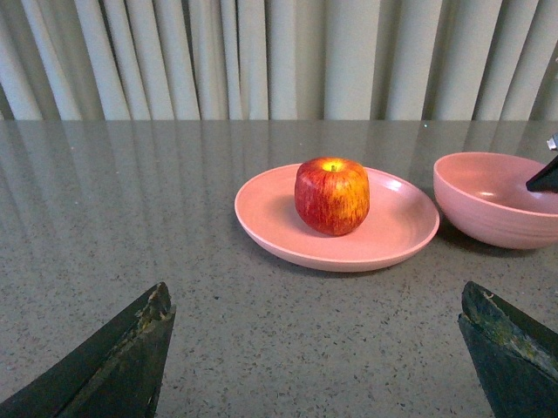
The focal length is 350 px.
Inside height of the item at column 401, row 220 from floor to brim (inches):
1.0in
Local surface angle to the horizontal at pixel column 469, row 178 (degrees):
65°
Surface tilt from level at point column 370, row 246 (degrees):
3°
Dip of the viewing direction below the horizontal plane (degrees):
29°
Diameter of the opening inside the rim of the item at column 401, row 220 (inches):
7.3in
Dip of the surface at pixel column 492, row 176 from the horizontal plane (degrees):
77°
